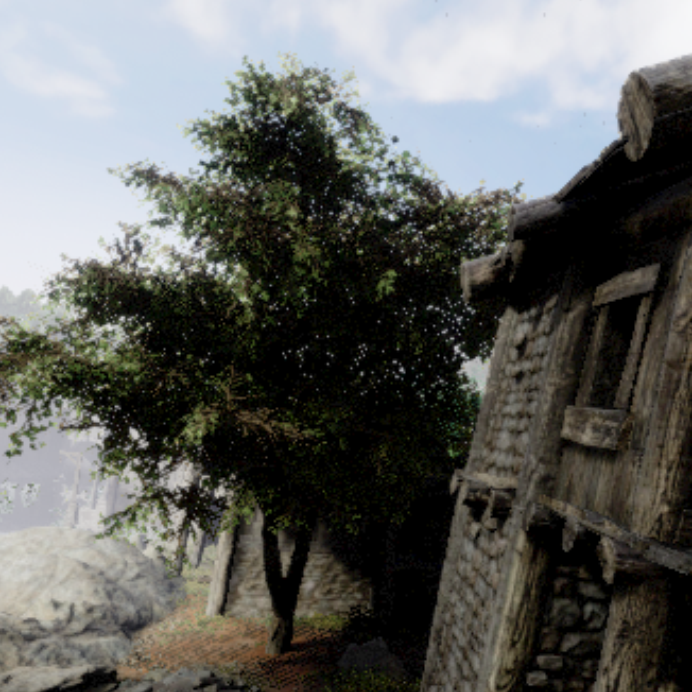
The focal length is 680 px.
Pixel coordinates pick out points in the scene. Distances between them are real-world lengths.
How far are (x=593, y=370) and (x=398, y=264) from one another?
7.52 meters

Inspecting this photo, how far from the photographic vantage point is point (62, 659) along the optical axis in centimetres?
1523

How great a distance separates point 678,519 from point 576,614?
2580 millimetres

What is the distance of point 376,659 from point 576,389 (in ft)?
37.2

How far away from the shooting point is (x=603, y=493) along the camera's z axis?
5.41m

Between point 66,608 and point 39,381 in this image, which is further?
point 66,608

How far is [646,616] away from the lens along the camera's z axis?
169 inches

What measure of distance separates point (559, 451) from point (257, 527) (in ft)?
56.4

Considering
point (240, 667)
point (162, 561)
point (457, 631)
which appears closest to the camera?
point (457, 631)

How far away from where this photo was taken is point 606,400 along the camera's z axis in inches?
246

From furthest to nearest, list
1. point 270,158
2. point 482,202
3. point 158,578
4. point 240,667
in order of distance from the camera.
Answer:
point 158,578, point 240,667, point 270,158, point 482,202

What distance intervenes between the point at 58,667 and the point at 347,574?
10.0 m

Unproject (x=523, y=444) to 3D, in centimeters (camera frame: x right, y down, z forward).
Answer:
(204, 114, 754)

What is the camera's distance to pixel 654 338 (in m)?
5.19

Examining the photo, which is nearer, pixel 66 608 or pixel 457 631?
pixel 457 631

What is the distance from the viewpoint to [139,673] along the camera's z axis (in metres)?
15.5

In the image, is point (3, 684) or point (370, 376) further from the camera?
point (370, 376)

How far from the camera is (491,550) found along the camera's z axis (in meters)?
7.64

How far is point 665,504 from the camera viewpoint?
4471mm

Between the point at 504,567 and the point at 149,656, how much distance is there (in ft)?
43.5

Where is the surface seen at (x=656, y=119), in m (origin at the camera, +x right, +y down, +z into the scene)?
(2.09, -1.48, 4.63)

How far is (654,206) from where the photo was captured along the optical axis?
558 centimetres

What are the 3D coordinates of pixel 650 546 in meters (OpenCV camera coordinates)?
(2.13, 1.39, 4.37)
